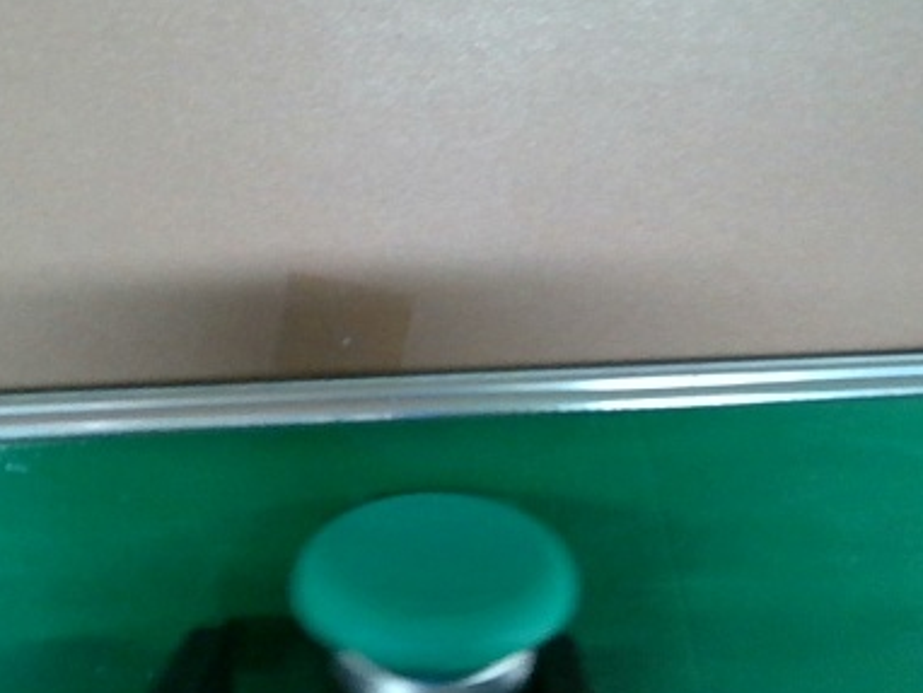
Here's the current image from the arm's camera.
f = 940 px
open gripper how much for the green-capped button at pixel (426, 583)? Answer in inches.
It measures about 1.6 in.
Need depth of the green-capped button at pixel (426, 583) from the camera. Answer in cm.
The green-capped button at pixel (426, 583) sits about 13.2 cm away.
